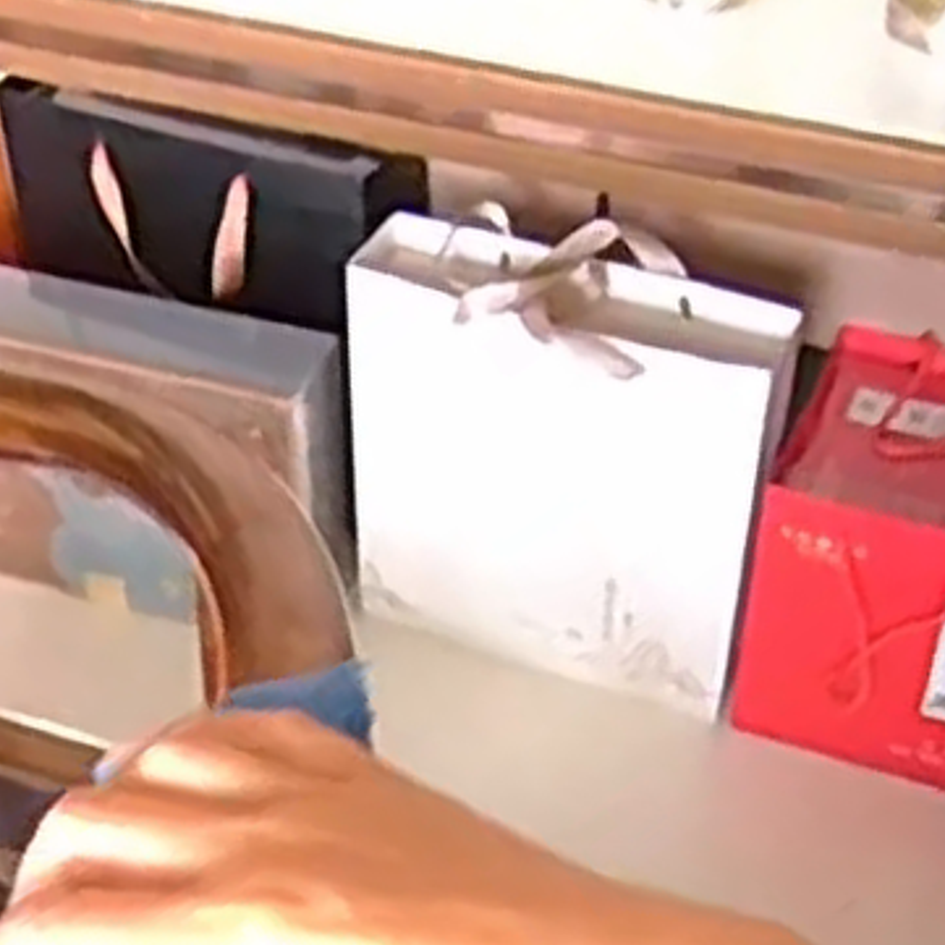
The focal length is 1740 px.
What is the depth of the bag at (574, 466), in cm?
122.4
